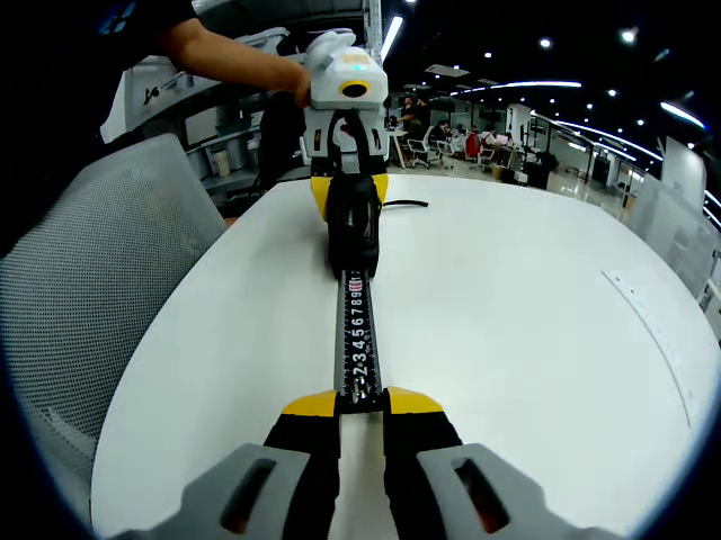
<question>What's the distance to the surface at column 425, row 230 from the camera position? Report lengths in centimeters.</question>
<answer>About 30.3 cm from the camera.</answer>
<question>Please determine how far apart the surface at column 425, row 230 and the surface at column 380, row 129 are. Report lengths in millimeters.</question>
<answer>I get 141 mm.</answer>
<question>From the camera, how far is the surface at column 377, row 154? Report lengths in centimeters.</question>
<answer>The camera is 23.7 cm from the surface at column 377, row 154.</answer>
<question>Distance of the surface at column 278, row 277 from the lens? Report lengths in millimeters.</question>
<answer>The depth is 226 mm.</answer>
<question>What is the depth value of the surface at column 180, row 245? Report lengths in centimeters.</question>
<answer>The surface at column 180, row 245 sits about 25.8 cm away.</answer>
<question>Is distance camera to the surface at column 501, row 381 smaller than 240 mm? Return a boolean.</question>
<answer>True</answer>
